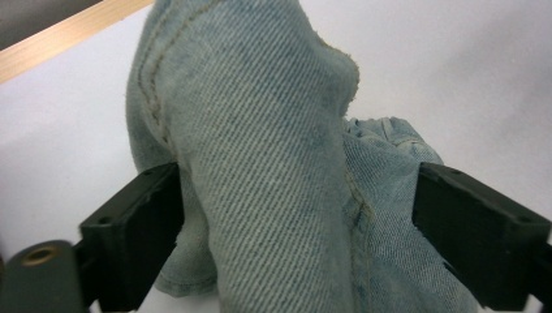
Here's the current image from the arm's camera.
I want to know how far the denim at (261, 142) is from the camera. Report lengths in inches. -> About 2.3 inches.
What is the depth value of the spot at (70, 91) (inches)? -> About 11.1 inches.
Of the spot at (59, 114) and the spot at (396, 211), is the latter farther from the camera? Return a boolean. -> False
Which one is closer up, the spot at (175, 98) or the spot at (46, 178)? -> The spot at (175, 98).
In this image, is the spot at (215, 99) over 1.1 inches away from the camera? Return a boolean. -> True
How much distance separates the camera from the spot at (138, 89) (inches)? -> About 3.0 inches.
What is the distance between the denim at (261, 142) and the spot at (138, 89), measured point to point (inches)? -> About 1.6 inches.
